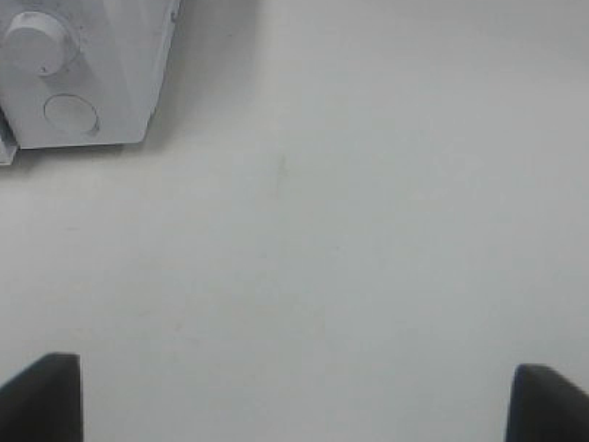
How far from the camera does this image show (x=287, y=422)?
14.84 inches

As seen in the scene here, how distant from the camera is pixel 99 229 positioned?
48.7 cm

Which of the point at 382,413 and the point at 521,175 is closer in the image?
the point at 382,413

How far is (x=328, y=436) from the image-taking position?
0.369 metres

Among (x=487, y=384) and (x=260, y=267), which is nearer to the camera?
(x=487, y=384)

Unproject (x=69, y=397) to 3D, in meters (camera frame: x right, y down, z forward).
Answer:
(-0.034, 0.027, 0.111)

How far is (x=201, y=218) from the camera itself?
486 millimetres

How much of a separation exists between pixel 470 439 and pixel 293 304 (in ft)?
0.411

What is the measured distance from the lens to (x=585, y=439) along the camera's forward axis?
0.314 ft

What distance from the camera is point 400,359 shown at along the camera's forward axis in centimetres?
39.7

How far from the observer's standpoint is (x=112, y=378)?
405mm

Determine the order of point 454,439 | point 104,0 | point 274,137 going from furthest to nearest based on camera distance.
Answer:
point 274,137, point 104,0, point 454,439

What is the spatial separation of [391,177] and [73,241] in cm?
21.6

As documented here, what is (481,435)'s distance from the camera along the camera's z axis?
0.363 m

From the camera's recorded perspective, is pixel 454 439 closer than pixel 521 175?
Yes

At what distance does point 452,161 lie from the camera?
1.651ft

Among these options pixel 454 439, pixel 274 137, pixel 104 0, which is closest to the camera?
pixel 454 439

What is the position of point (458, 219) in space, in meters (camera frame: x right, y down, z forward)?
(0.105, -0.001, 0.465)

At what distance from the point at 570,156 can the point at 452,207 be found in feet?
0.313

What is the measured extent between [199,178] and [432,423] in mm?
239

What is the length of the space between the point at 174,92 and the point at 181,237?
0.526ft

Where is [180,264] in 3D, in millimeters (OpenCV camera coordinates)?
(-72, 27, 458)

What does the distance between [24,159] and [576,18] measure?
0.457m
